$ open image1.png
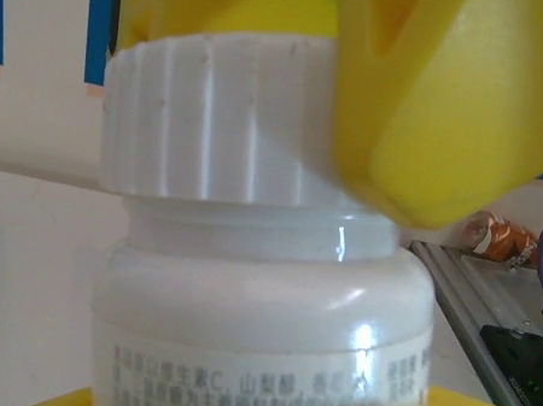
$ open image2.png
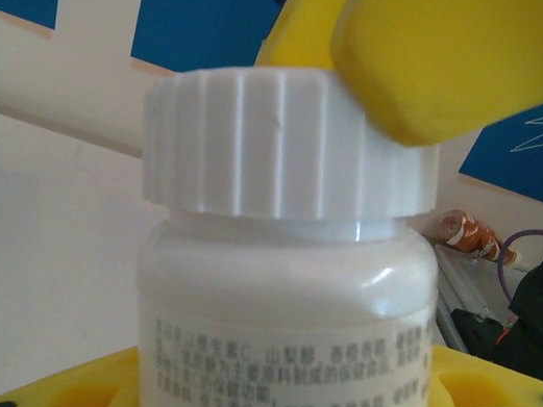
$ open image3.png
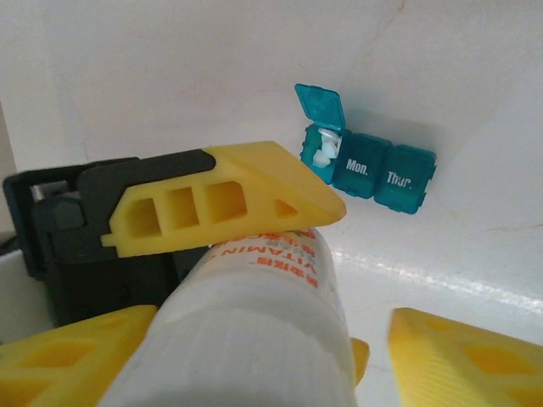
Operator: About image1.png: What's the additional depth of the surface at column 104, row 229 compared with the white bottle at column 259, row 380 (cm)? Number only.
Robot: 47.5
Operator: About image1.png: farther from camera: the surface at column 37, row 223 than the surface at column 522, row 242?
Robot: No.
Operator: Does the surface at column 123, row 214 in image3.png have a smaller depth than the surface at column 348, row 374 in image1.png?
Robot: No.
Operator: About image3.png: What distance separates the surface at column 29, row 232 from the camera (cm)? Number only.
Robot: 10.4
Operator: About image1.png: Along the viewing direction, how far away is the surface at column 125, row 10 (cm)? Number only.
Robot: 8.9
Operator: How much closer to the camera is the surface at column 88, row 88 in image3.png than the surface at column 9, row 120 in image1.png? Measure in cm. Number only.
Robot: 26.8
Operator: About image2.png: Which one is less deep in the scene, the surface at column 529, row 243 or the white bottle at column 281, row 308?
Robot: white bottle at column 281, row 308
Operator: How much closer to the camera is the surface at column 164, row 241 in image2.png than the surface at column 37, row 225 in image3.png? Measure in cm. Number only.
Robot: 3.2
